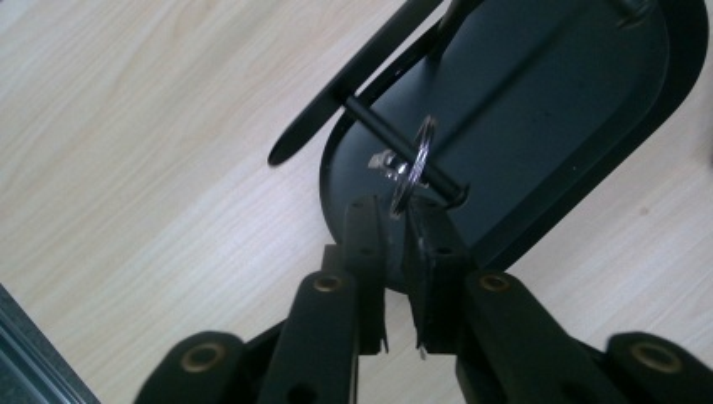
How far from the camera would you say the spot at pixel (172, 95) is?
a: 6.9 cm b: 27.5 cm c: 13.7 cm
b

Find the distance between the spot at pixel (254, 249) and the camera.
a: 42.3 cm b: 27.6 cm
b

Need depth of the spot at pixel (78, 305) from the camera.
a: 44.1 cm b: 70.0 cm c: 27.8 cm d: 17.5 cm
c

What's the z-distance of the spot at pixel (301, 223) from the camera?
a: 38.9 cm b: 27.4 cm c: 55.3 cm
b

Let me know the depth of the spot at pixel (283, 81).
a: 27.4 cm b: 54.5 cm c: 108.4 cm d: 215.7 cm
a

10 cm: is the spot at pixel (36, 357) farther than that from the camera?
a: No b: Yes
b

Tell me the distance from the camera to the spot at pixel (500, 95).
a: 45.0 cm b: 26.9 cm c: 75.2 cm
b

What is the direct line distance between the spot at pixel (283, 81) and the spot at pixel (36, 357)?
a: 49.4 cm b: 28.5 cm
b

